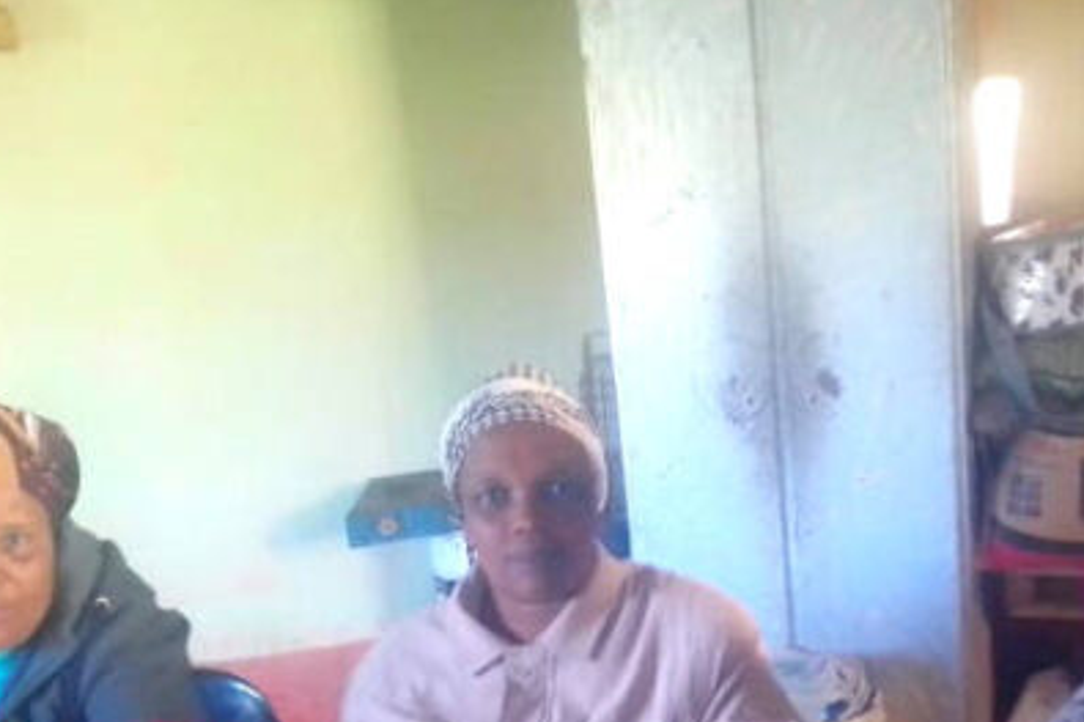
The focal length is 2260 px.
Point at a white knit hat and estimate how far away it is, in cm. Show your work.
Position in the image: (520, 410)
Edges: (448, 415), (599, 435)
Size in the image = sqrt((599 - 448)^2 + (435 - 415)^2) = 152 px
Physical size ≈ 14.9 cm
Depth = focal length * physical size / size in the image = 2260 * 14.9 / 152 = 221.5 cm
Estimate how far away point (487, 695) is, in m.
2.246
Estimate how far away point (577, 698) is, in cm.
223.1
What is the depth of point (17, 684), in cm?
210.3
